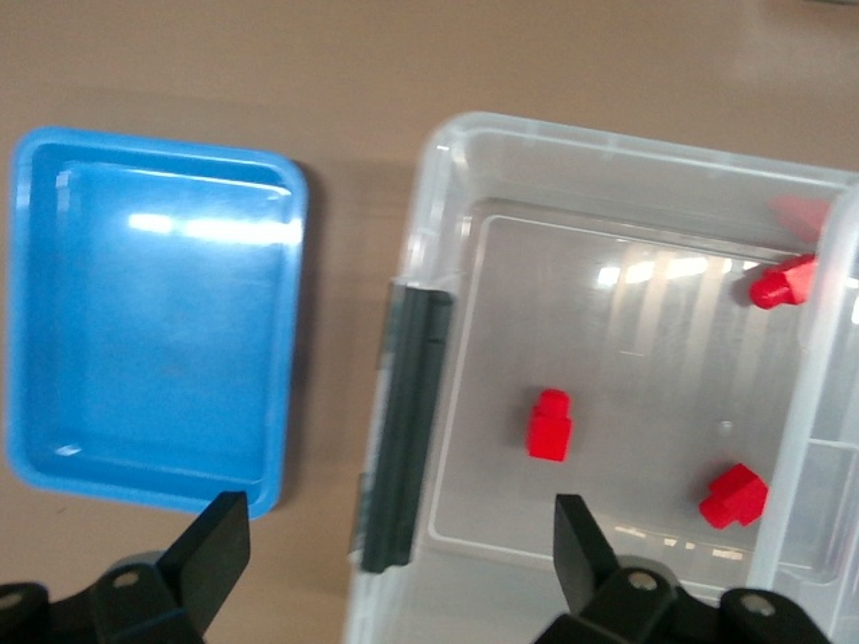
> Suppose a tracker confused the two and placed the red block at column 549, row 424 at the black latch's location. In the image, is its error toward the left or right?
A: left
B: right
A
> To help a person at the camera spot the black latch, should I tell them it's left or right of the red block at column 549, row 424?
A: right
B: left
B
